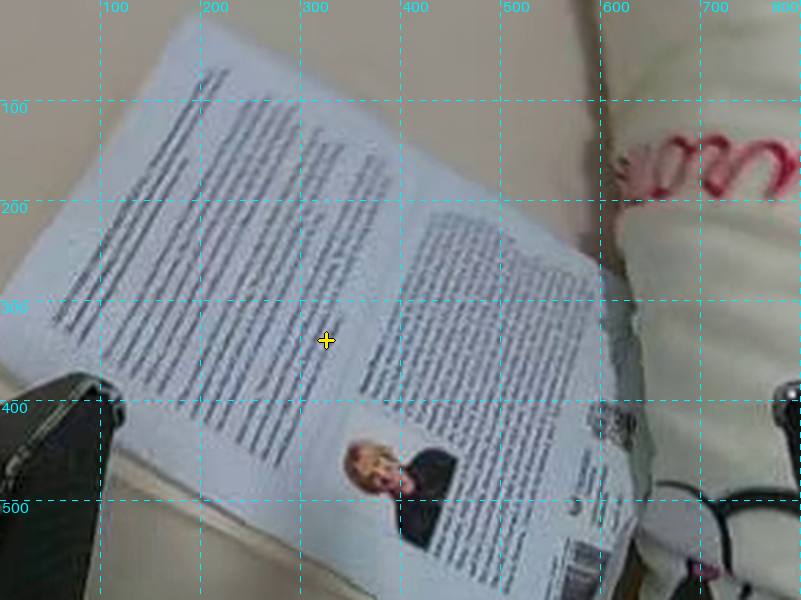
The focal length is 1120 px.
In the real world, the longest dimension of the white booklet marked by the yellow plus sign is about 17.4 cm.
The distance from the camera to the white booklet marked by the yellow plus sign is 29.5 cm.
